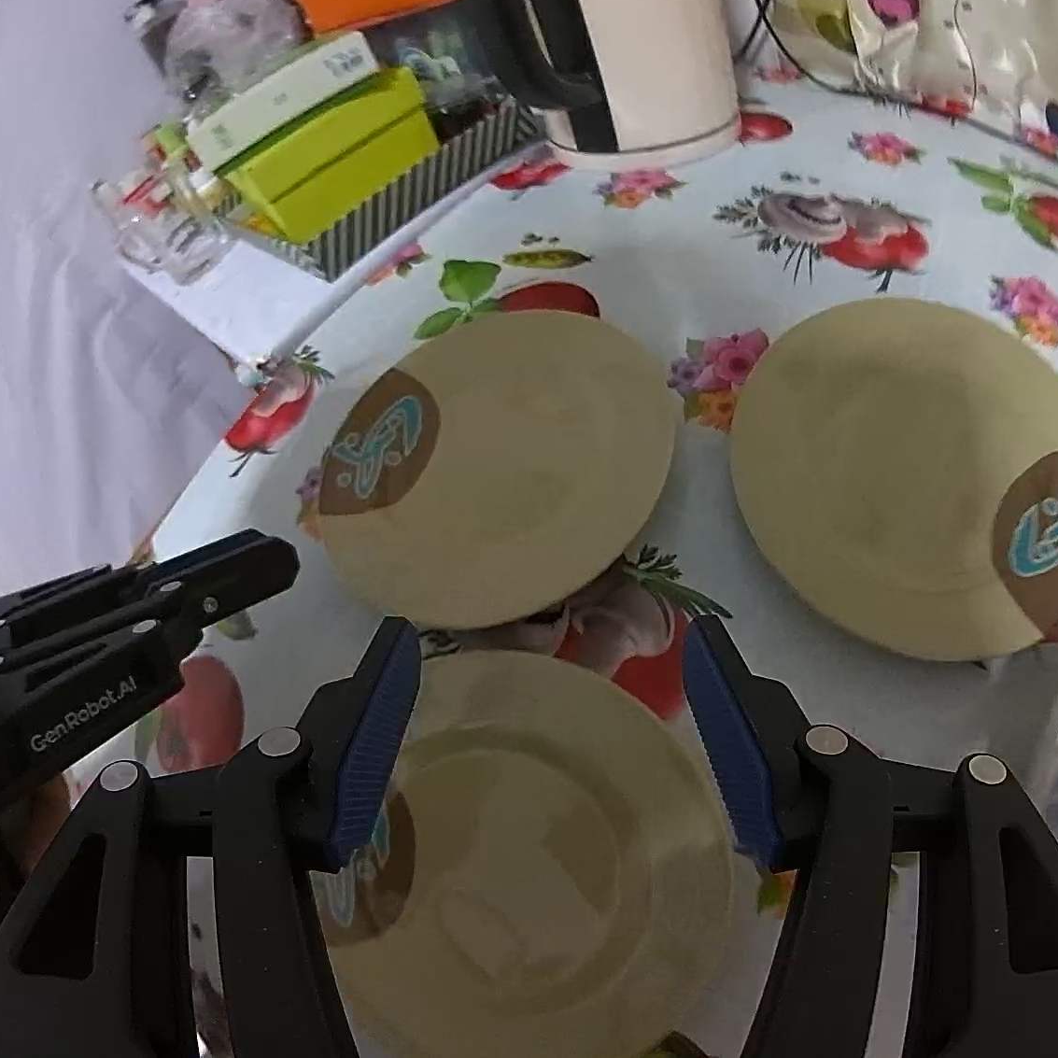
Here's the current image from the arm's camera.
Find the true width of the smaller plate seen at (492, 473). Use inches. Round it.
6
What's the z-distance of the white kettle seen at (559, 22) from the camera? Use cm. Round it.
26
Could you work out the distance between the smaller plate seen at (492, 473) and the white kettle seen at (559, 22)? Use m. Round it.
0.27
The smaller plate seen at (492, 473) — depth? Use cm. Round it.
23
